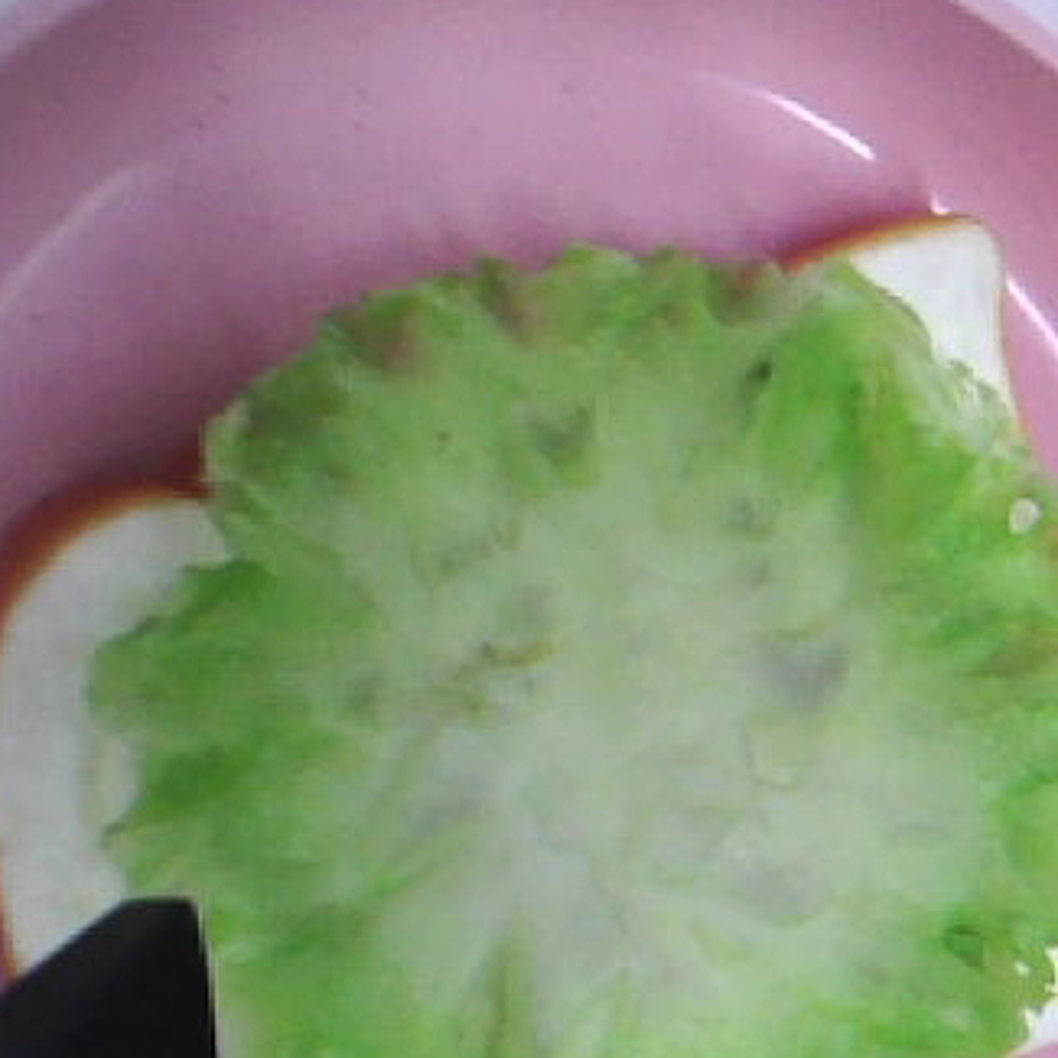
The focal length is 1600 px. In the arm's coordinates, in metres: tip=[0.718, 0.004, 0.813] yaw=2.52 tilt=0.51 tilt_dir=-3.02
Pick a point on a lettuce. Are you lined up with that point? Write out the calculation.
Lettuce: at (623, 721)
Spot straight below the gripper: (482, 865)
Offset right in the image ≈ 0.015 m
Offset up in the image ≈ 0.015 m
Image right, in the arm's axes = (cos(yaw), sin(yaw)) = (cos(2.52), sin(2.52)) = (-0.813, 0.582)
Image up, in the arm's axes = (-sin(yaw), cos(yaw)) = (-0.582, -0.813)
Move = offset right × image right + offset up × image up = 0.015 × (-0.813, 0.582) + 0.015 × (-0.582, -0.813) = (-0.021, -0.003) m
Target = tip + move = (0.718, 0.004) + (-0.021, -0.003) = (0.697, 0.001) m
Distance to move = √((-0.021)² + (-0.003)²) = 0.021 m
Lined up (within 0.02 m)? 0.021 ≥ 0.02, so no
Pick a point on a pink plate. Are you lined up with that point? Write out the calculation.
Pink plate: at (320, 92)
Spot straight below the gripper: (482, 865)
Offset right in the image ≈ -0.015 m
Offset up in the image ≈ 0.083 m
Image right, in the arm's axes = (cos(yaw), sin(yaw)) = (cos(2.52), sin(2.52)) = (-0.813, 0.582)
Image up, in the arm's axes = (-sin(yaw), cos(yaw)) = (-0.582, -0.813)
Move = offset right × image right + offset up × image up = -0.015 × (-0.813, 0.582) + 0.083 × (-0.582, -0.813) = (-0.036, -0.076) m
Target = tip + move = (0.718, 0.004) + (-0.036, -0.076) = (0.682, -0.072) m
Distance to move = √((-0.036)² + (-0.076)²) = 0.084 m
Lined up (within 0.02 m)? 0.084 ≥ 0.02, so no
